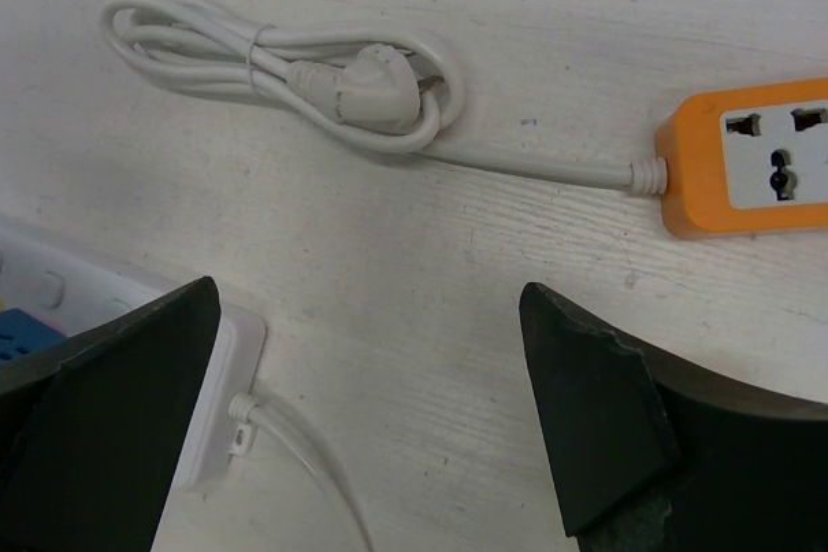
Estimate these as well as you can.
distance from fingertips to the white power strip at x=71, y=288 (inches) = 7.0
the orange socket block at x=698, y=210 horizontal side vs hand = right
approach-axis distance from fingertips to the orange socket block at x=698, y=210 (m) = 0.039
